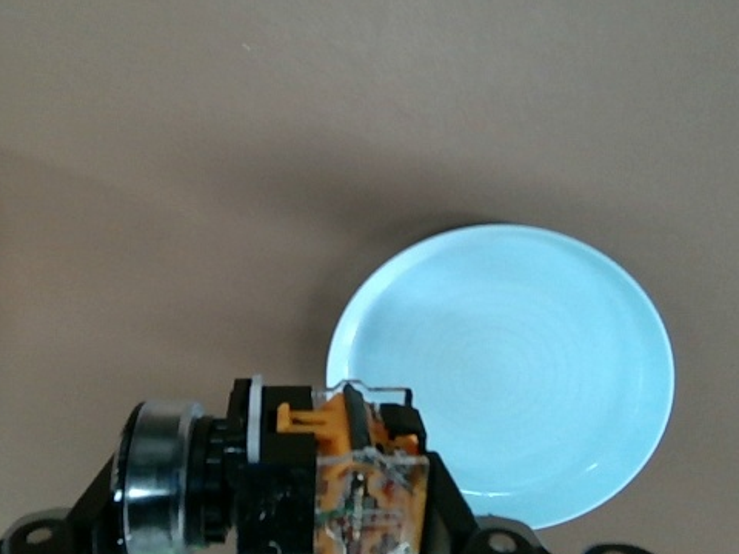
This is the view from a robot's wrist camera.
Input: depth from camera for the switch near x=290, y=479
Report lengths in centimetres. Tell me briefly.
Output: 12.5 cm or so.
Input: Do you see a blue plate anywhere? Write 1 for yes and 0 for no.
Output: 1
